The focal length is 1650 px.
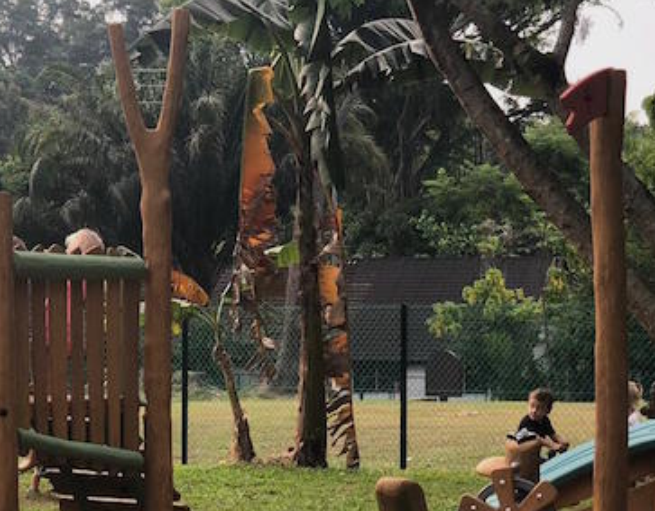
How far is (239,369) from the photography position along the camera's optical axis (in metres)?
40.9

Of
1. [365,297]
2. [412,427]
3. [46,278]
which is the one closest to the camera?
[46,278]

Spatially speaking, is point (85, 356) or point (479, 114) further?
point (479, 114)

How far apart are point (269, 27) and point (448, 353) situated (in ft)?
56.3

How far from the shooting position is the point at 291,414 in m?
31.4

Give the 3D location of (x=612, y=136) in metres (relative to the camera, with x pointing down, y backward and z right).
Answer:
(-0.47, -6.58, 1.12)

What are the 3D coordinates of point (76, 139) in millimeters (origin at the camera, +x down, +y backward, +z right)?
(-3778, -53998, -8200)

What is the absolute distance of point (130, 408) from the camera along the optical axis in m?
10.8

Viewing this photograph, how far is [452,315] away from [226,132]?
23248 millimetres

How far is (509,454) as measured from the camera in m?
7.80

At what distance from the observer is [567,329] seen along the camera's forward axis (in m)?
27.9

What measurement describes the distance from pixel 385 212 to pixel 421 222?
2007mm

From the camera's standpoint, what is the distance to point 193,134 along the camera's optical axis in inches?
2054

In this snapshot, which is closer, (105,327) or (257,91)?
(105,327)

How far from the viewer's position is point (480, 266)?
165 feet

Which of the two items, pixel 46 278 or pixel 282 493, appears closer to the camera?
pixel 46 278

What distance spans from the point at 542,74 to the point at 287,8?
372cm

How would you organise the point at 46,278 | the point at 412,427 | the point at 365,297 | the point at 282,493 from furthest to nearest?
the point at 365,297 > the point at 412,427 > the point at 282,493 > the point at 46,278

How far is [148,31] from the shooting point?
1770 centimetres

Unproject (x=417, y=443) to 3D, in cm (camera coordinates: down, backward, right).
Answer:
(263, -2319, 127)

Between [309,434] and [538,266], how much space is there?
31.6 metres

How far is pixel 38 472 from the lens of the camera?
11354 millimetres

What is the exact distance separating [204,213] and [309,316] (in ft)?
115
